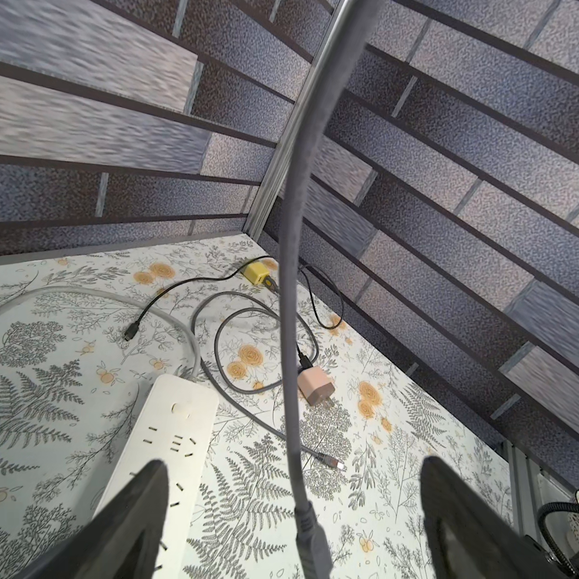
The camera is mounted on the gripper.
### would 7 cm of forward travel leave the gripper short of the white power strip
yes

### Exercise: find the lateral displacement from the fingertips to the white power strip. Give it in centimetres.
left: 11.4 cm

